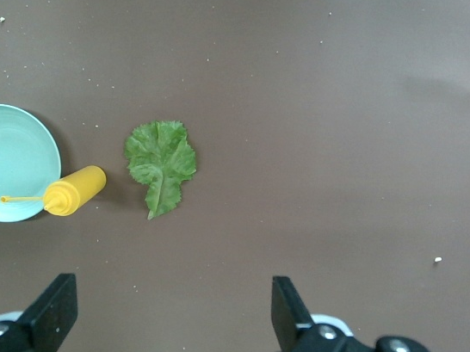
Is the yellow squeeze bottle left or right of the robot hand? left
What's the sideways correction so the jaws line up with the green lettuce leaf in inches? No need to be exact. 2 left
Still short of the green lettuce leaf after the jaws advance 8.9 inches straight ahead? yes
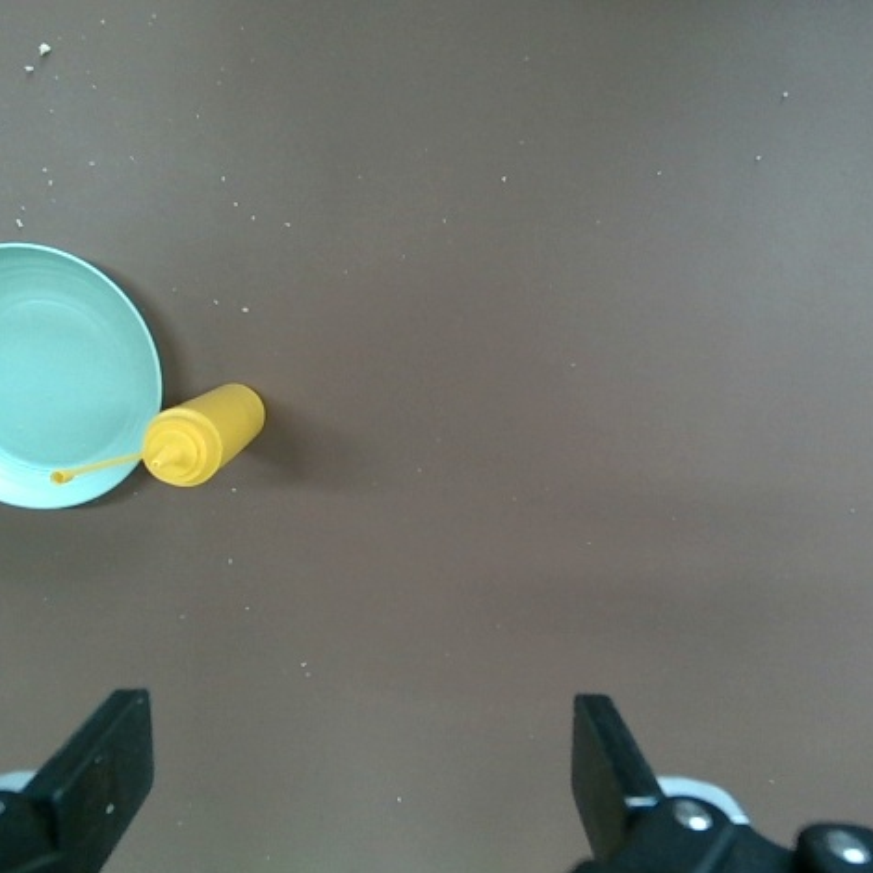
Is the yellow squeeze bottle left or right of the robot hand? left
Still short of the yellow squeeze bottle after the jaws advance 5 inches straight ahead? yes
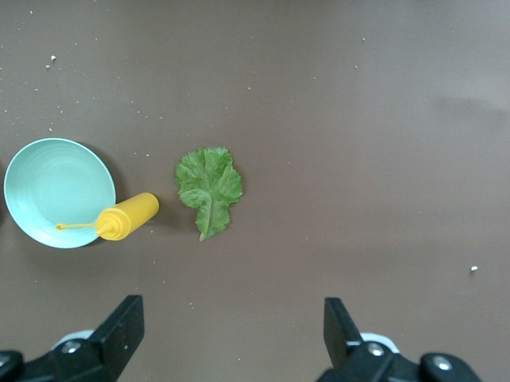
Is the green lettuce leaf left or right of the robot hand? left
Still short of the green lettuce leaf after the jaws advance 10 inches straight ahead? yes
